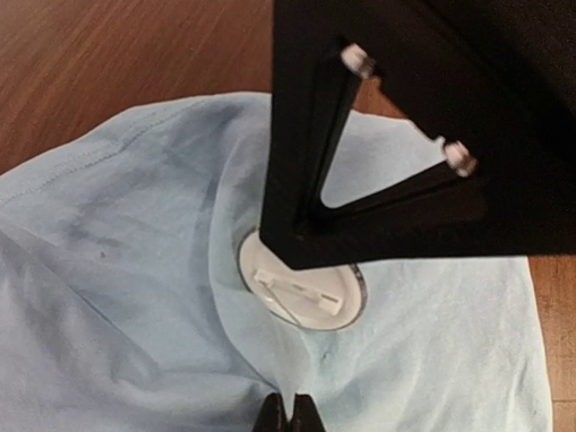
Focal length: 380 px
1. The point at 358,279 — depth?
10.4 cm
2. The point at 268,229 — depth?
10.0 cm
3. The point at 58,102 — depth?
18.8 cm
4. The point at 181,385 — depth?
11.2 cm
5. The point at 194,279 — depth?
13.6 cm
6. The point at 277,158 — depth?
8.1 cm
